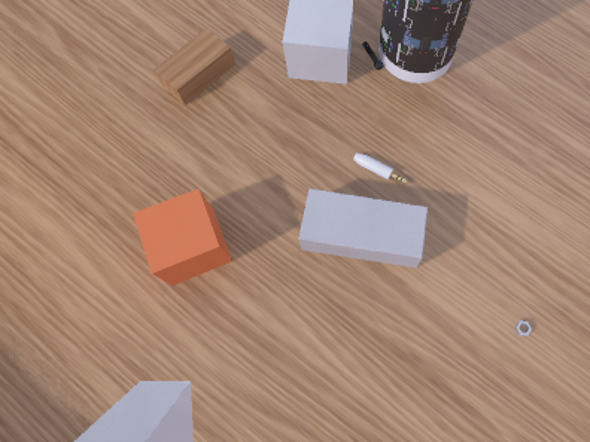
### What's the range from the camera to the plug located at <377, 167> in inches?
About 15.3 inches.

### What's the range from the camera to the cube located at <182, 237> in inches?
About 13.8 inches.

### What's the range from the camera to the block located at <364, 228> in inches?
About 13.8 inches.

